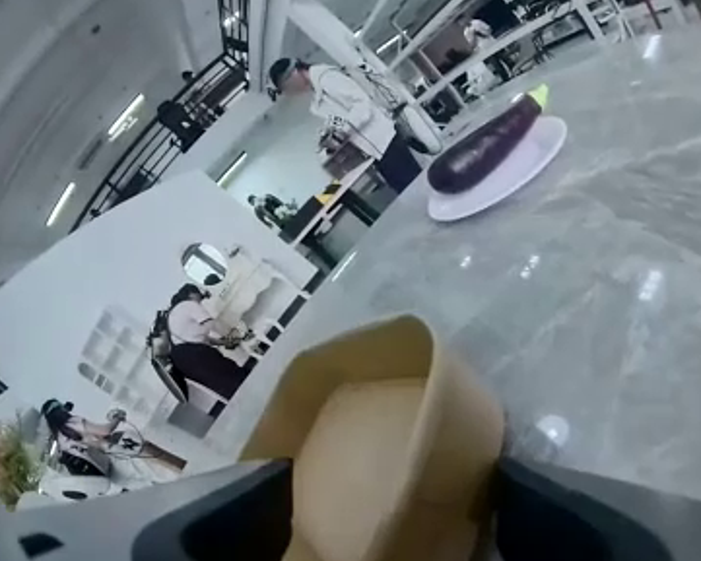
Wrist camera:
distance between the spot at column 290, row 278 and the spot at column 129, row 282 (m): 1.78
farther from lens, the spot at column 164, row 193 or the spot at column 288, row 158: spot at column 288, row 158
spatial distance the spot at column 606, row 185 to the spot at column 300, row 290 (m): 3.27
range to the spot at column 129, row 282 (m): 2.85
camera-to-spot at column 465, row 237 distance (m): 0.22
the spot at column 606, row 185 distance from viewpoint (m): 0.13
camera-to-spot at column 290, row 278 distance (m): 3.35
